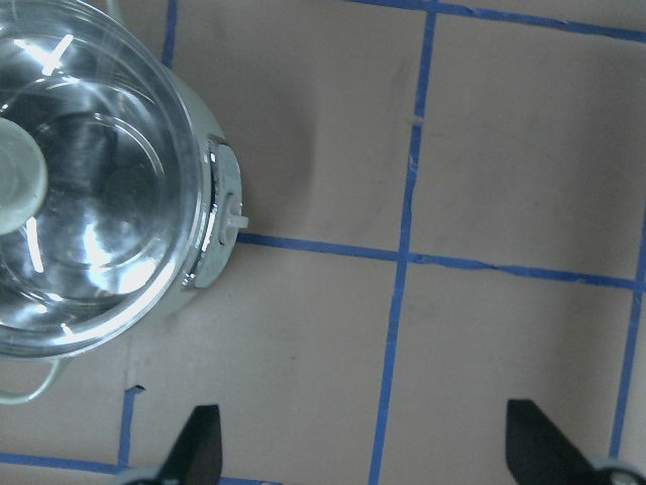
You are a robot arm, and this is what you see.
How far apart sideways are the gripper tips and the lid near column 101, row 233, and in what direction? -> left: 20.4 centimeters
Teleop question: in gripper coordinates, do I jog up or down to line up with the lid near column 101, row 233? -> up
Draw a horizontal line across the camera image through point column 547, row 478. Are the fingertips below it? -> no
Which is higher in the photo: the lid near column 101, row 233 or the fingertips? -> the lid near column 101, row 233
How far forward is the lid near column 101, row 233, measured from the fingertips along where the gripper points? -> 24.4 centimeters
